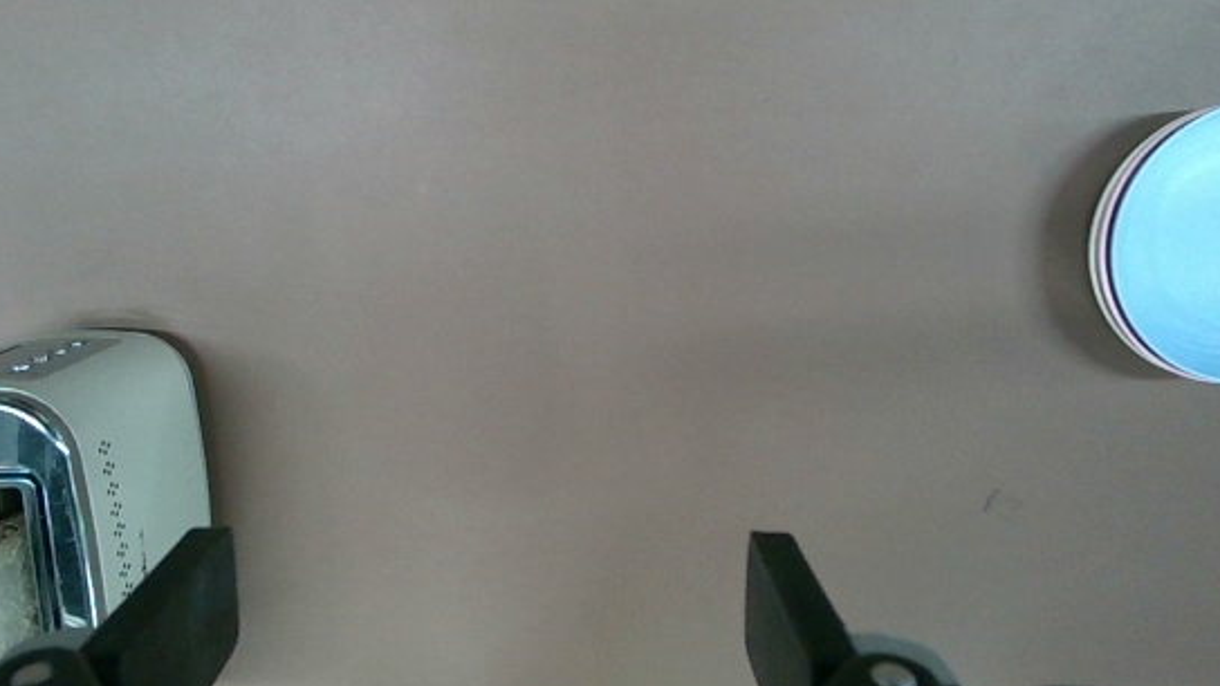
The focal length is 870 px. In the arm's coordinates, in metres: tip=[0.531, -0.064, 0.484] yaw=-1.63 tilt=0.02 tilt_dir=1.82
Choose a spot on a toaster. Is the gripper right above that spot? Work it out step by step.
Toaster: pixel (68, 431)
Where the gripper would land: (546, 277)
Error right in the image ≈ -0.279 m
Error up in the image ≈ -0.069 m
Image right, in the arm's axes = (cos(yaw), sin(yaw)) = (cos(-1.63), sin(-1.63)) = (-0.059, -0.998)
Image up, in the arm's axes = (-sin(yaw), cos(yaw)) = (0.998, -0.059)
Move = error right × image right + error up × image up = -0.279 × (-0.059, -0.998) + (-0.069) × (0.998, -0.059) = (-0.052, 0.283) m
New position = tip + move = (0.531, -0.064) + (-0.052, 0.283) = (0.479, 0.219) m
Length of the move = √((-0.052)² + 0.283²) = 0.288 m
Lined up (within 0.02 m)? 0.288 ≥ 0.02, so no
